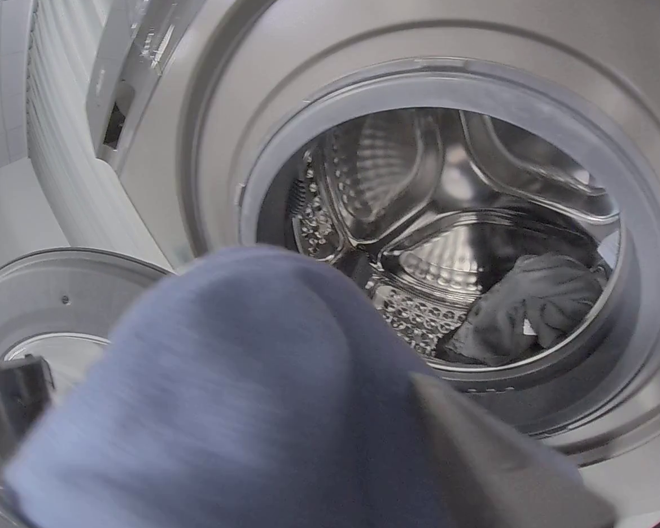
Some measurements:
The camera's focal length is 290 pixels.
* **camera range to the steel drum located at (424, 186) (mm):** 427
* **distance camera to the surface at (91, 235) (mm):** 2040
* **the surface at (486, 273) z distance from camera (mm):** 496
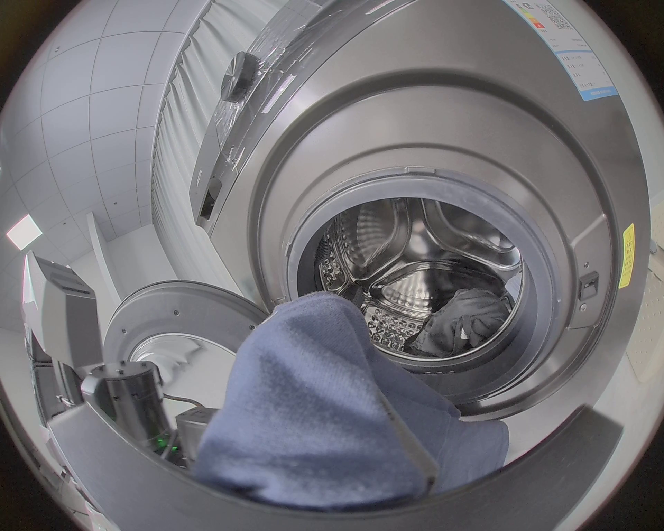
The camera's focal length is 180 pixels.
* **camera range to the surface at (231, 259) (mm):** 312
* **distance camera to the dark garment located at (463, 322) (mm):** 239
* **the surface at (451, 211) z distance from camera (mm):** 327
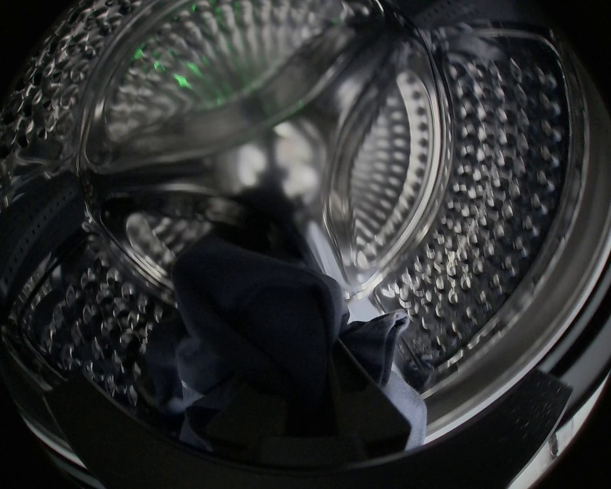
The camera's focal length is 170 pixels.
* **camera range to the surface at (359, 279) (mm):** 288
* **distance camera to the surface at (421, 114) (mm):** 182
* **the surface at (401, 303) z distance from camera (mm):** 250
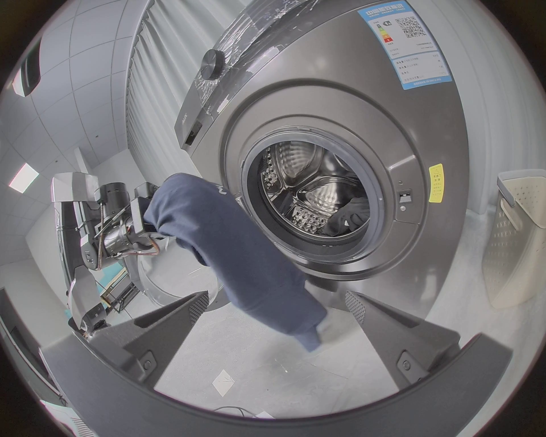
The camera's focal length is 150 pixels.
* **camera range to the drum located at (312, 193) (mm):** 622
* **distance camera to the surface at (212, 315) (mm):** 779
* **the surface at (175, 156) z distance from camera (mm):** 1489
